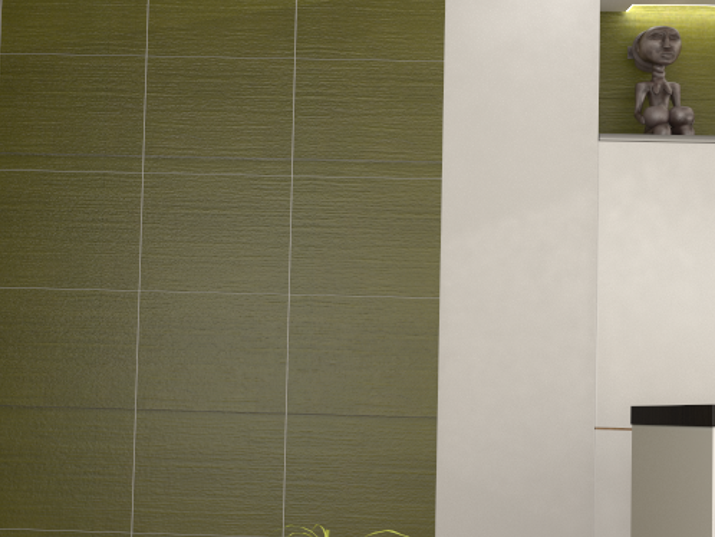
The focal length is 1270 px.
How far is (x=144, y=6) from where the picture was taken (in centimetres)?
450

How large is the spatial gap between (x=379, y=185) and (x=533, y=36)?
75 centimetres

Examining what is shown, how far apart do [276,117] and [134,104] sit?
19.7 inches

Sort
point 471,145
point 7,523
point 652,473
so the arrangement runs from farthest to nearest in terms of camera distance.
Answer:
point 471,145
point 7,523
point 652,473

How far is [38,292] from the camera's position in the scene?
4.35 m

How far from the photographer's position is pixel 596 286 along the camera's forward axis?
4.52 meters

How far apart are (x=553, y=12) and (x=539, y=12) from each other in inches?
2.0

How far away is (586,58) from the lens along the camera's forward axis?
15.1 feet

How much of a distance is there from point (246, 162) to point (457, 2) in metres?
0.93

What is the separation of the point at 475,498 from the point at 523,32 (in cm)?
163

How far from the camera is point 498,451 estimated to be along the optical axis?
4421 millimetres

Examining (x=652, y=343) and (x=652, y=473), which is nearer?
(x=652, y=473)

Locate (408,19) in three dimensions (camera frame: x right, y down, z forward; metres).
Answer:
(0.17, -0.87, 4.56)

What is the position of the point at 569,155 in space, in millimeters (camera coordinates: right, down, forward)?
(725, -386, 4556)

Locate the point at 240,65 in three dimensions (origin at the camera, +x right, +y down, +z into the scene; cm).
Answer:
(-41, -71, 450)

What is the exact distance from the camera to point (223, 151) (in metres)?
4.46

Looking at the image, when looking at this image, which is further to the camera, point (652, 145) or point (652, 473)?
point (652, 145)

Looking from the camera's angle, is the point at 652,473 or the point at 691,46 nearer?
the point at 652,473

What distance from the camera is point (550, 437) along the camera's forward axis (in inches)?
175

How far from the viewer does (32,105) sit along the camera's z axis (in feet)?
14.5

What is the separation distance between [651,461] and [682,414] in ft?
0.97

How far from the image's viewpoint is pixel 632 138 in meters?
4.58

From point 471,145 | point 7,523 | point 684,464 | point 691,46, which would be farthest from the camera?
point 691,46
